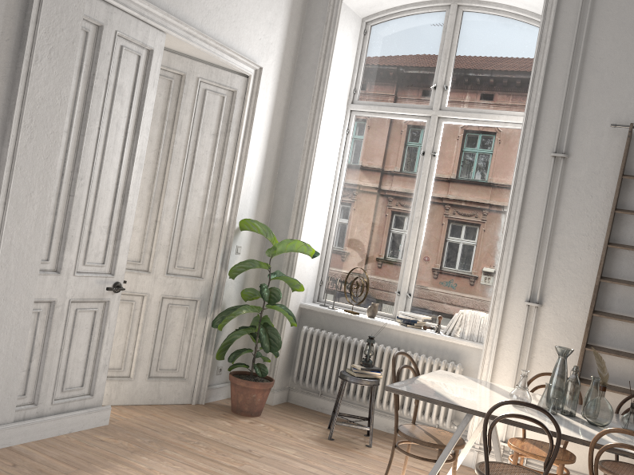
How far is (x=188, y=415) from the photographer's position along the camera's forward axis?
5620 mm

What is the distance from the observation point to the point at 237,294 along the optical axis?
6.32 meters

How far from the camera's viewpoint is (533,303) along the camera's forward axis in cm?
543

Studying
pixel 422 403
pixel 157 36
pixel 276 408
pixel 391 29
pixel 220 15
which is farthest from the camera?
pixel 391 29

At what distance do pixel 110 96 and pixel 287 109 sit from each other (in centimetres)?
222

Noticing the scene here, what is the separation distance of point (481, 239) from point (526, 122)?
3.69ft

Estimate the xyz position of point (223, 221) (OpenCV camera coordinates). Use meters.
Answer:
(-0.79, -0.13, 5.96)

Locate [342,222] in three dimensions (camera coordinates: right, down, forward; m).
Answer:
(0.25, -0.15, 6.83)

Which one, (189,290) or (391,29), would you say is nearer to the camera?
(189,290)

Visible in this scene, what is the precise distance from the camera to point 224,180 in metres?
5.93

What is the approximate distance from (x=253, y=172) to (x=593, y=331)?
306 cm

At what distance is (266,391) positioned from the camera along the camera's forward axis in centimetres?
592

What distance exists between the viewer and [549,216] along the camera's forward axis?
5.48m

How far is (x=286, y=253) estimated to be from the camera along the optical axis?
645 centimetres

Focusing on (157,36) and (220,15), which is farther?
(220,15)

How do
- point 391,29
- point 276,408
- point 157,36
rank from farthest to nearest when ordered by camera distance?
1. point 391,29
2. point 276,408
3. point 157,36

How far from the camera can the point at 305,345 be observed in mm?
6437

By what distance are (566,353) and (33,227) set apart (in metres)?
3.34

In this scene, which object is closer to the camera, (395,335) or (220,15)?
(220,15)

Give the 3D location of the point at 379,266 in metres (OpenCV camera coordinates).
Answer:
(0.58, 0.27, 6.62)

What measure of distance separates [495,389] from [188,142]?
3.00 meters

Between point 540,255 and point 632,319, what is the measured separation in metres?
0.80

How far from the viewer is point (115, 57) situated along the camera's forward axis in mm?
4643
